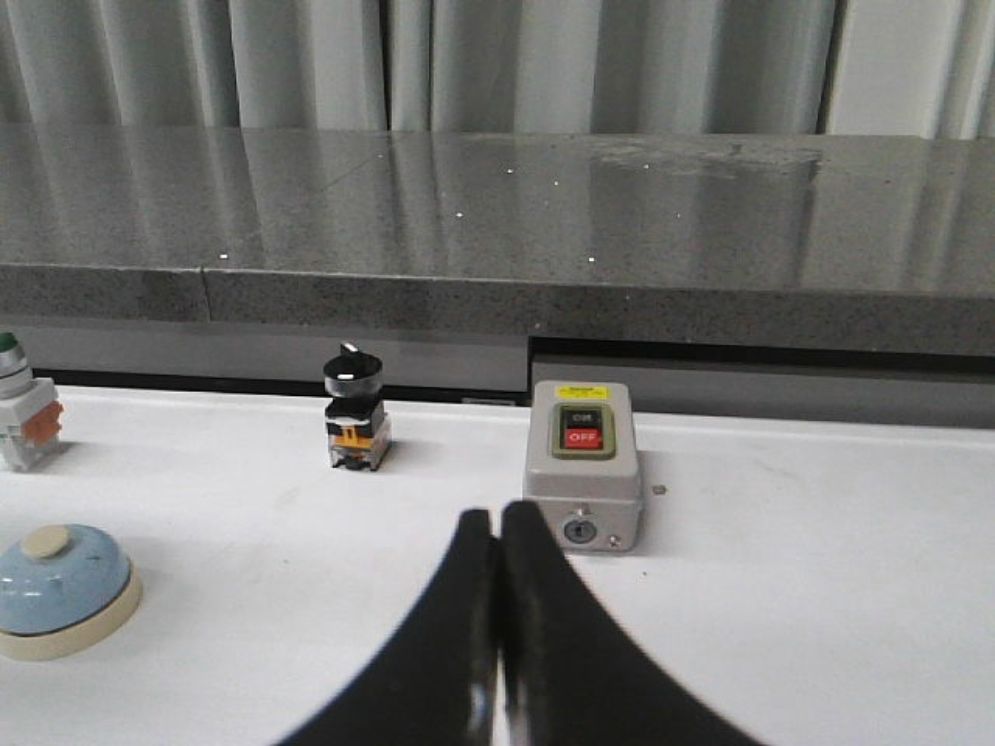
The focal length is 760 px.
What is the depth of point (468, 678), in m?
0.070
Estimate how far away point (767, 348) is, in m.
0.518
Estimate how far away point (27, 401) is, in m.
0.460
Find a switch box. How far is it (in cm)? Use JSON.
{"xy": [582, 462], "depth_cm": 38.7}
